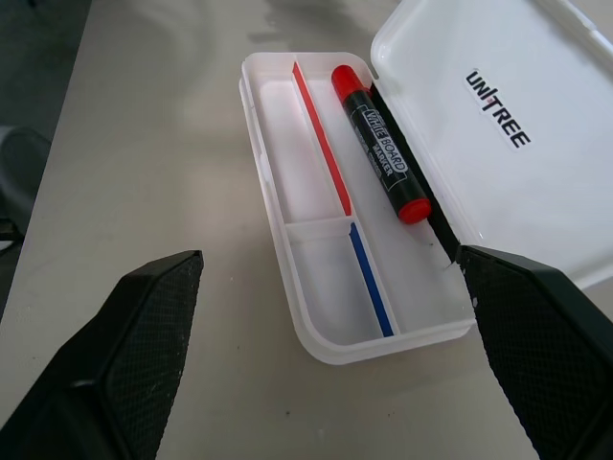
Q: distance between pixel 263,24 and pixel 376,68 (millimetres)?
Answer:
115mm.
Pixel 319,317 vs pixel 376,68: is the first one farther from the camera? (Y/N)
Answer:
N.
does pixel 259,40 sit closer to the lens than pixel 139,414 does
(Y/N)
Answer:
N.
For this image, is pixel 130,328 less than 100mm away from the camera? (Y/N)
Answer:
Y.
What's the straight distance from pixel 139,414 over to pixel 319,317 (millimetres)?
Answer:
112mm.
